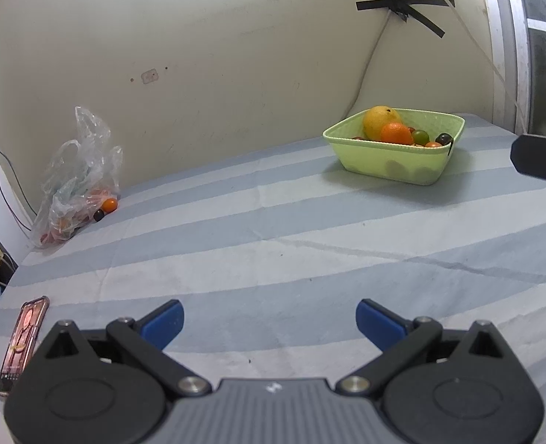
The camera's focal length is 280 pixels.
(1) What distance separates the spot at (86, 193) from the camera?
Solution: Its depth is about 46.2 cm.
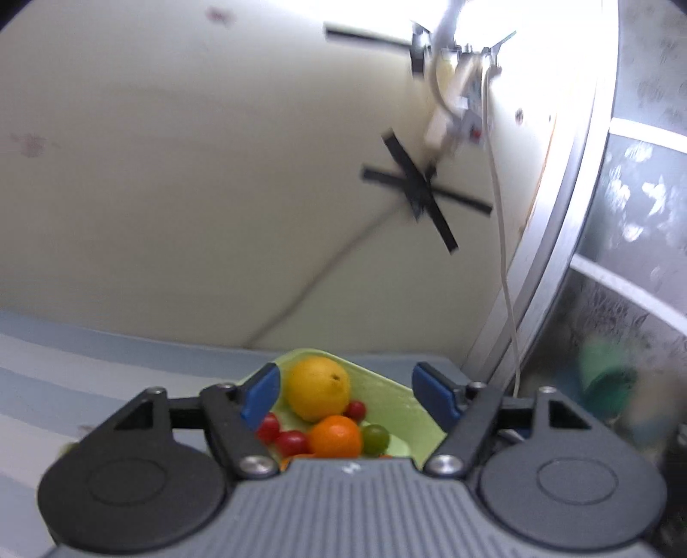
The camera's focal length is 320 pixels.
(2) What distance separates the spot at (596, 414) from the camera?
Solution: Its depth is about 39.6 cm.
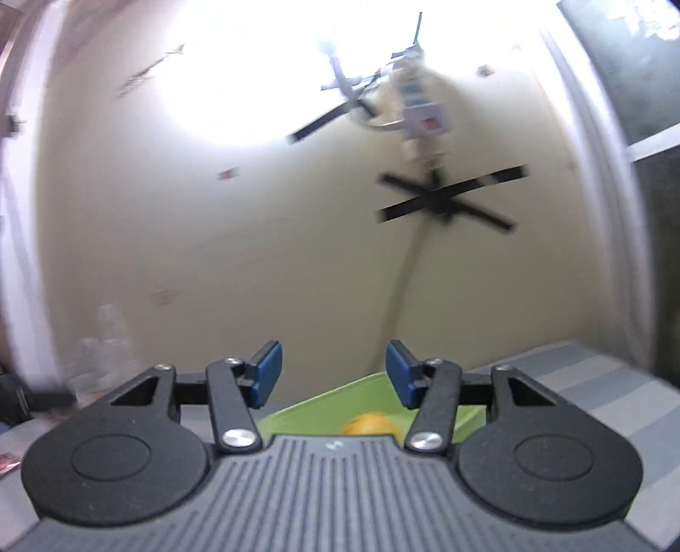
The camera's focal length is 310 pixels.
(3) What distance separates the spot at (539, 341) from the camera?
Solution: Its depth is about 39.5 cm.
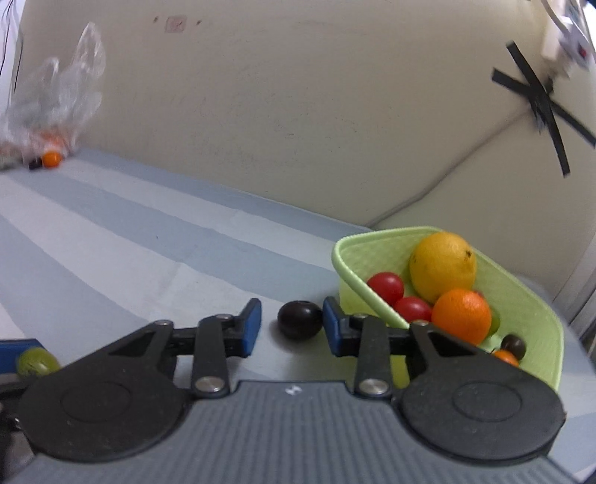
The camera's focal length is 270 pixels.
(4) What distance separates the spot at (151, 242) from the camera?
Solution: Its depth is about 21.5 cm.
